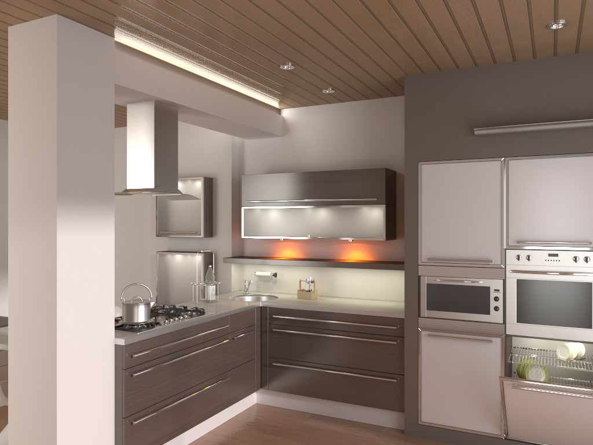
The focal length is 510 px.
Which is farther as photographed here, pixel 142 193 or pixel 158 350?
pixel 142 193

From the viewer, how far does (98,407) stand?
2963 millimetres

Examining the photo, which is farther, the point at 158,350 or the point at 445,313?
the point at 445,313

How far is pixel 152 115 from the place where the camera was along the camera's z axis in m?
3.50

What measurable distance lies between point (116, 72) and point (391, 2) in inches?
65.1

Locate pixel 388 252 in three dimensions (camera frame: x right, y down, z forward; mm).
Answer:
(815, 263, 4529)

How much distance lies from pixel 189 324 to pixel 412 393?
173cm

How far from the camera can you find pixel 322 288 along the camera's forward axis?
15.8ft

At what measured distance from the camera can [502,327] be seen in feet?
11.7

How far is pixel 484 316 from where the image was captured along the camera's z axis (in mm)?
3606

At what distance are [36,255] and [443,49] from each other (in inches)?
107

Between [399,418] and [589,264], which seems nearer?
[589,264]

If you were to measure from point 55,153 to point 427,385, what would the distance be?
2937 millimetres

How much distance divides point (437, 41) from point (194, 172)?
2942 mm

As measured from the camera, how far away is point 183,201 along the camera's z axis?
5.15 m

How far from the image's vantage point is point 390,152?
4521mm

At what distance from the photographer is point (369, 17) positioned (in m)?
2.76

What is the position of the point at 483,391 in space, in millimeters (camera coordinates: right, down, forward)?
(1319, 1188, 3615)

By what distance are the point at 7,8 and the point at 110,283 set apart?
1.57 meters

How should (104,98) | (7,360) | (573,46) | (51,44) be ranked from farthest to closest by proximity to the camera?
(7,360), (573,46), (104,98), (51,44)

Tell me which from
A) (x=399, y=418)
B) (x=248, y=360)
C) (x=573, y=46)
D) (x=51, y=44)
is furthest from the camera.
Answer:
(x=248, y=360)

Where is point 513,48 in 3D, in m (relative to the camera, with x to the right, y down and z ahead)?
(1.38, -1.10, 3.26)

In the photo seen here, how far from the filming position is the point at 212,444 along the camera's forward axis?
3703 mm
